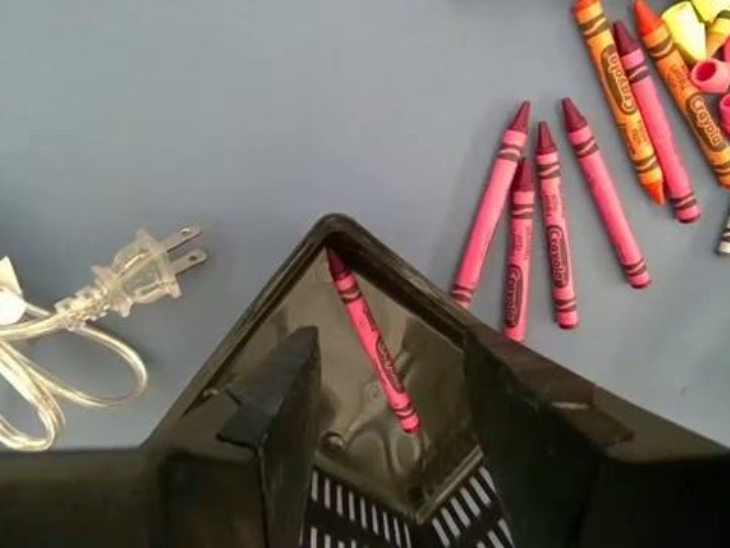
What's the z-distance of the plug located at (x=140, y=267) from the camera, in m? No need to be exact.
0.17

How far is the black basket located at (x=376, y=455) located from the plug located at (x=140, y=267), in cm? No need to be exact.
14

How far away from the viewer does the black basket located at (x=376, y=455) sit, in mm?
232

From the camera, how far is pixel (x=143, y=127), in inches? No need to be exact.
7

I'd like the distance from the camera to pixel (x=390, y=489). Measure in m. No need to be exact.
0.24

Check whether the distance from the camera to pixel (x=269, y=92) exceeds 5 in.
Yes

